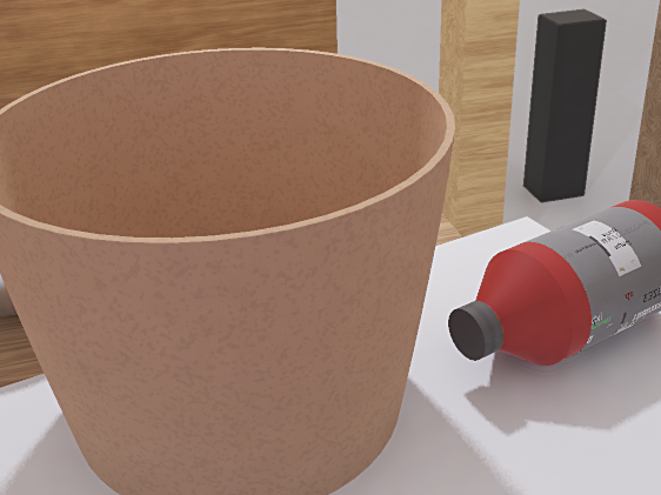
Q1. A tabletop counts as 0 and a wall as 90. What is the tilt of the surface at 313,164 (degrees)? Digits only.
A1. 82

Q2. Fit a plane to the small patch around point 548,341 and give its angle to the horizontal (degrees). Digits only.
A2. 85

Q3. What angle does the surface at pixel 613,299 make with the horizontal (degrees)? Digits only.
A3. 71

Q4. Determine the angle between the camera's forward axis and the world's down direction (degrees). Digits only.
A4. 60

